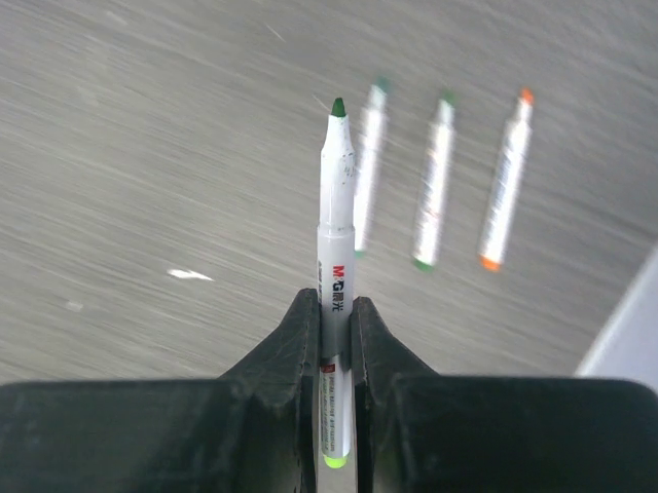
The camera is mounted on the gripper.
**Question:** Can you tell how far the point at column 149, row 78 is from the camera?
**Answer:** Close to 27.7 centimetres.

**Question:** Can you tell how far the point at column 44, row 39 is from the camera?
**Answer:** Close to 27.5 centimetres.

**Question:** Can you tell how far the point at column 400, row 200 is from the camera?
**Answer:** Close to 28.7 centimetres.

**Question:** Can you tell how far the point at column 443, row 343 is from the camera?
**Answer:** Close to 31.2 centimetres.

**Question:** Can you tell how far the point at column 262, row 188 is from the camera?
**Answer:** Close to 29.1 centimetres.

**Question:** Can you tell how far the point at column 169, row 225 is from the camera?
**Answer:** Close to 30.2 centimetres.

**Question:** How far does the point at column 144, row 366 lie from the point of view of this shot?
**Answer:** Maybe 33.1 centimetres.

